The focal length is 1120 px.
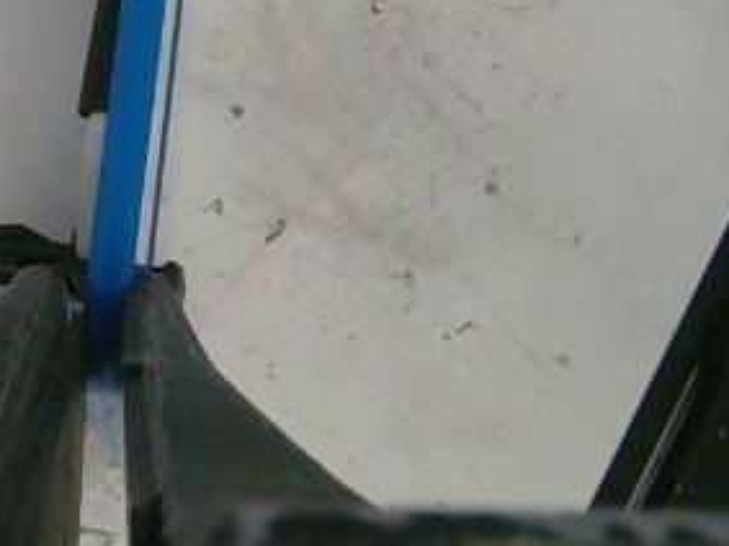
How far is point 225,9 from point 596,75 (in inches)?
6.57

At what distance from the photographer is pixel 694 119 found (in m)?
0.505

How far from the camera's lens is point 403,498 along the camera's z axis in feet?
1.306

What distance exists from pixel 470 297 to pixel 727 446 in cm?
12.6

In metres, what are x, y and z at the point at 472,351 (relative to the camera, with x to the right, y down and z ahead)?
(0.036, 0.028, 0.424)

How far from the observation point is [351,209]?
0.407 metres

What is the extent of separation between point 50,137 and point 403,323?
0.142m

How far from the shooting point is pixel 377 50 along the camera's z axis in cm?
42.5

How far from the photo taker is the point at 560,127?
18.33 inches

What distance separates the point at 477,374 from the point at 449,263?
4.1cm

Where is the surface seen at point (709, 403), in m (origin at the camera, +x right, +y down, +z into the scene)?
(0.131, 0.049, 0.479)

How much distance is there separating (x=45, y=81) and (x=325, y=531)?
1.122 ft

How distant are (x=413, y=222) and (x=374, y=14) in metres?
0.081

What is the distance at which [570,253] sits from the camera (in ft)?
1.498

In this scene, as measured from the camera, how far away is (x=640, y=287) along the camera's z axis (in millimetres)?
472

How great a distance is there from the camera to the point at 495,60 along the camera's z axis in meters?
0.455

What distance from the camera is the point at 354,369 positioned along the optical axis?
0.397 meters

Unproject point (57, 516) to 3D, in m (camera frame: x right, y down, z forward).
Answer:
(-0.029, 0.023, 0.104)
